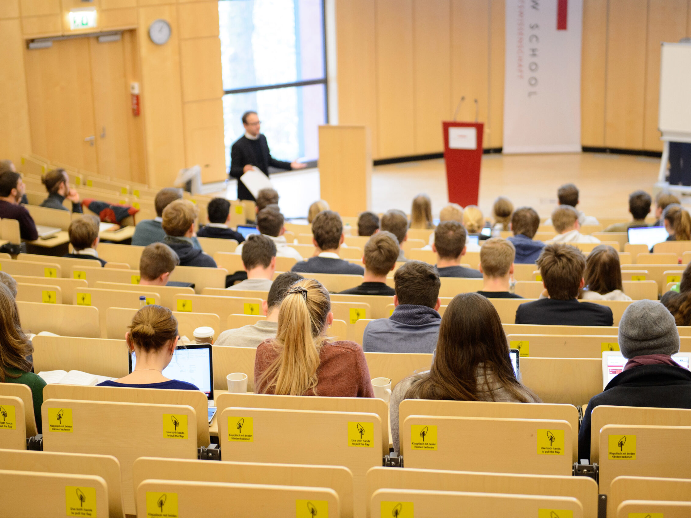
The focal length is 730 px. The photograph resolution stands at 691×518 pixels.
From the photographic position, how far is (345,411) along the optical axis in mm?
2653

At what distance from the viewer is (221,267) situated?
5.63 m

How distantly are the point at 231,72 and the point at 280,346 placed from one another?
34.6 ft

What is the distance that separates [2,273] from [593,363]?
2683 millimetres

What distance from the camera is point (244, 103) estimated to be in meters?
12.8

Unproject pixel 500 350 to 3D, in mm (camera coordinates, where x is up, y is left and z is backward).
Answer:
(-337, -566, -2674)

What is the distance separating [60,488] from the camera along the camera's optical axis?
210 centimetres

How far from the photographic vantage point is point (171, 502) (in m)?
2.07

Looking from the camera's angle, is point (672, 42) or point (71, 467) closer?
point (71, 467)

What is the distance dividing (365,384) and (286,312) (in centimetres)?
41

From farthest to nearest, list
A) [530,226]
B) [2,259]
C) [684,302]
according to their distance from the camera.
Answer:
[530,226] > [2,259] > [684,302]

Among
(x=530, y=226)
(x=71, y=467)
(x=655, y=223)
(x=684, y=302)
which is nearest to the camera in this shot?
(x=71, y=467)

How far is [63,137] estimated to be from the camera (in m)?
10.2

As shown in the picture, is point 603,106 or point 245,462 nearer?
point 245,462

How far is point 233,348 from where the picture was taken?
332 centimetres

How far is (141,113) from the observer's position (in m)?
10.7

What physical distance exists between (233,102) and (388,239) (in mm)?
8968

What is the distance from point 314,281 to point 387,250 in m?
1.50

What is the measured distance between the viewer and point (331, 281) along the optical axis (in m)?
4.92

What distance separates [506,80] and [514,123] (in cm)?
88

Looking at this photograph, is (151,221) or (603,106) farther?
(603,106)

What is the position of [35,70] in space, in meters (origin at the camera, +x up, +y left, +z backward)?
(2.54, 4.19, -9.72)

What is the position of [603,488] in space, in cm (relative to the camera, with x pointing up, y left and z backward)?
(-76, -86, -244)
